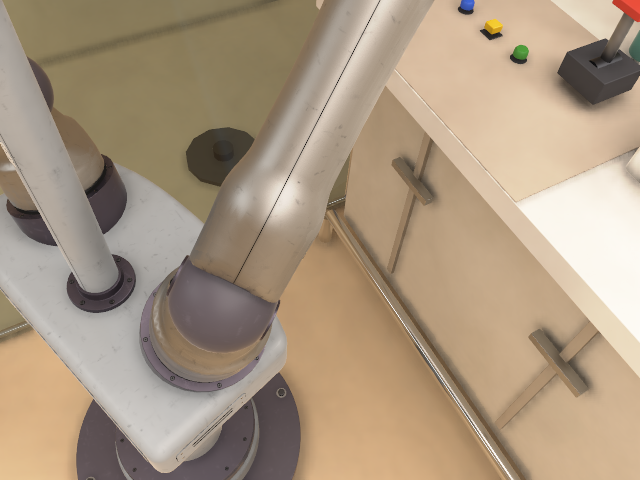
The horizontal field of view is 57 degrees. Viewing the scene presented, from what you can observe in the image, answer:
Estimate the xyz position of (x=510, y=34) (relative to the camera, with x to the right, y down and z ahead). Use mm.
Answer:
(357, -386, 1104)

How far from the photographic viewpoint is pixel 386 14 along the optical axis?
0.48 m

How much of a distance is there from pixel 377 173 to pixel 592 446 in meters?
0.75

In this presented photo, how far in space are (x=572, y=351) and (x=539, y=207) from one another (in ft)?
0.97

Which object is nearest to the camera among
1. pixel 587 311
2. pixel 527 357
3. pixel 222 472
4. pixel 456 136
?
pixel 587 311

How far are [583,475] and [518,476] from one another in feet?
0.76

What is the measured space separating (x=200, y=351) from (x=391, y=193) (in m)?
0.88

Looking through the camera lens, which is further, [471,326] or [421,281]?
[421,281]

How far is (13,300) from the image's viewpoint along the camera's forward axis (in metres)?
0.79

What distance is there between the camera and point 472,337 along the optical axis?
1.33m

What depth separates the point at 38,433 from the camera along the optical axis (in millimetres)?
1472

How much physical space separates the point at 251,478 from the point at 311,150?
1104mm

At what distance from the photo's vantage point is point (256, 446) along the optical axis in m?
1.40

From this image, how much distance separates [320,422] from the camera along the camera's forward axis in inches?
60.05

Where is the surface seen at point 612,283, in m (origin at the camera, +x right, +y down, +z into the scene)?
(0.399, 0.059, 0.802)

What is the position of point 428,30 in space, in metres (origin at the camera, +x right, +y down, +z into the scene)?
(0.202, -0.391, 1.097)

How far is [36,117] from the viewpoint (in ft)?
1.75

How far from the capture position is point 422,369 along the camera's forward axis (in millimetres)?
1624

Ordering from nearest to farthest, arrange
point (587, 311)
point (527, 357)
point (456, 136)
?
point (587, 311) < point (456, 136) < point (527, 357)

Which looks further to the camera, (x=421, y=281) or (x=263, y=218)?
(x=421, y=281)

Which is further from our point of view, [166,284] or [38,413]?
[38,413]

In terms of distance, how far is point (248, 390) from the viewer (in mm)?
759

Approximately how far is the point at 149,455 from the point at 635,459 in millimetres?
795
